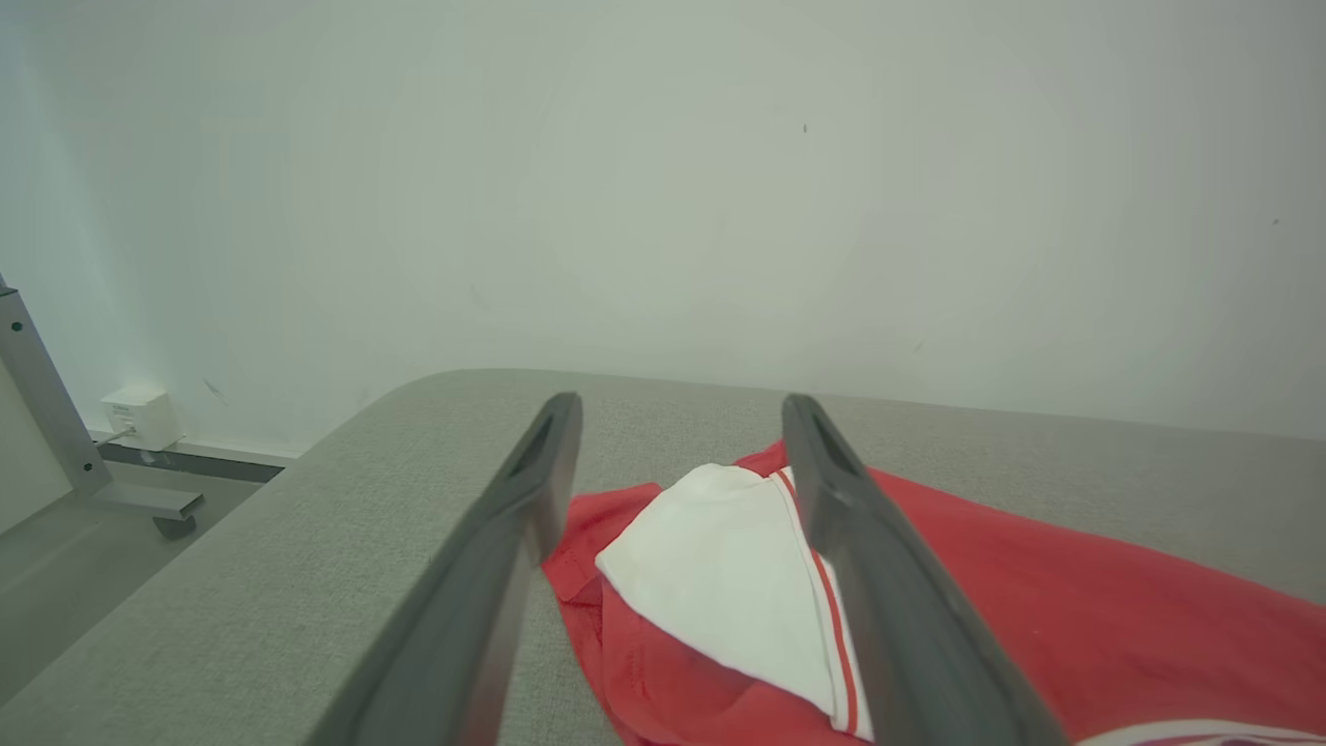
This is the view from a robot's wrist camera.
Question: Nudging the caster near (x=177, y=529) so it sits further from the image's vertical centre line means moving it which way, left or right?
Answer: left

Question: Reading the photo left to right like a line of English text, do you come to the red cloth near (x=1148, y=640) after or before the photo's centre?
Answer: after

